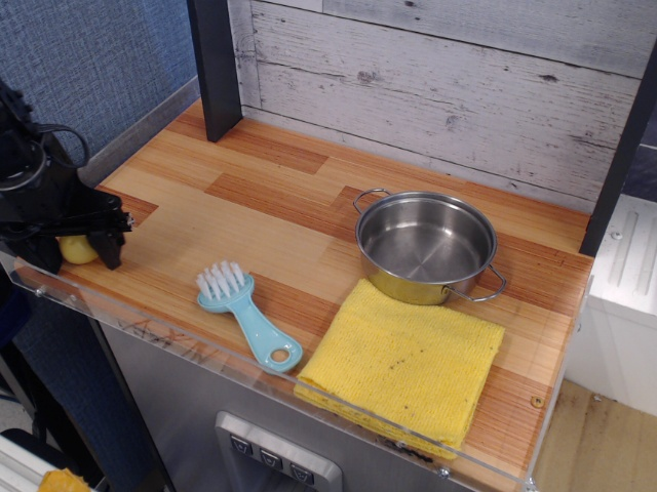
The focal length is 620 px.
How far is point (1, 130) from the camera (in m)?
0.349
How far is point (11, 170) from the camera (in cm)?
37.3
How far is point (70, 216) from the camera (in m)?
0.413
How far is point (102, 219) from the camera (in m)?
0.423
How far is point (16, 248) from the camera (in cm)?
43.5
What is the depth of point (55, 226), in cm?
43.3
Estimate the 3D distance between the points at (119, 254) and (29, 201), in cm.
8.8
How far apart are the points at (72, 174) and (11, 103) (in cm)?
7.7
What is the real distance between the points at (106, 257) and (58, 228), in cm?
3.8
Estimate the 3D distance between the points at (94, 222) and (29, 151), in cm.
6.6
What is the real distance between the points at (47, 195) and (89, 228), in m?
0.038
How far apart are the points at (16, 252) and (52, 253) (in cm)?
3.2
